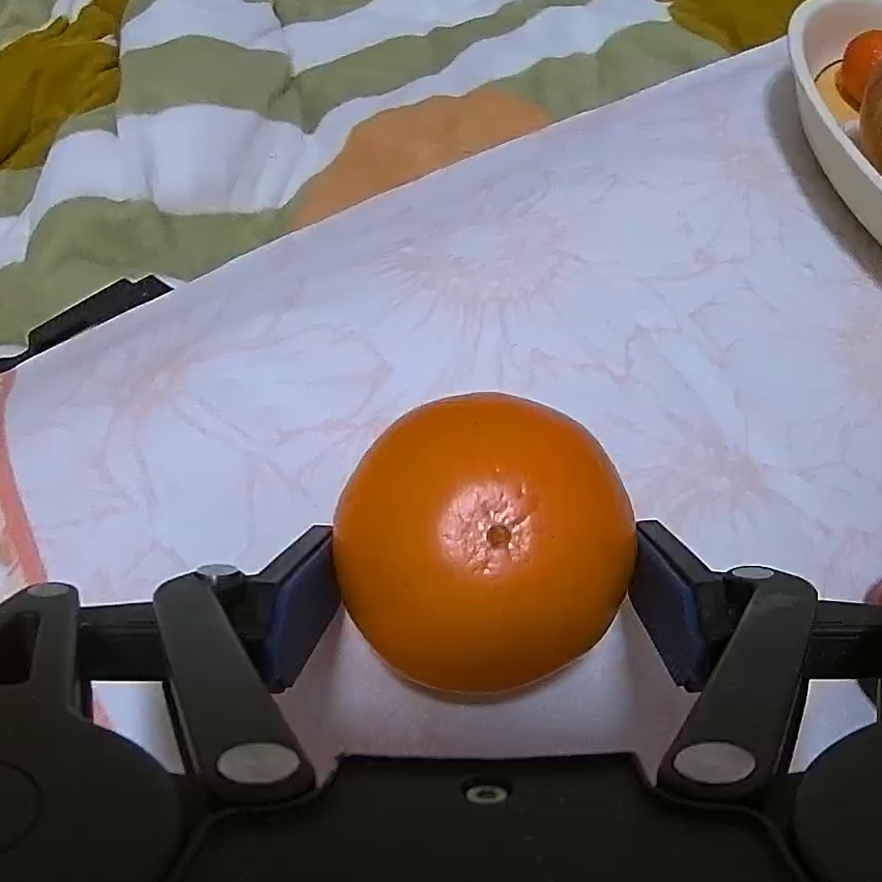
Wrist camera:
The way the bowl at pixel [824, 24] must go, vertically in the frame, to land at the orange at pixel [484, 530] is down.
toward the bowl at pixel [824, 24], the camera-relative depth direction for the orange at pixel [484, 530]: farther
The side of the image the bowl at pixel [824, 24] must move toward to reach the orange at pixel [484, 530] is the left.
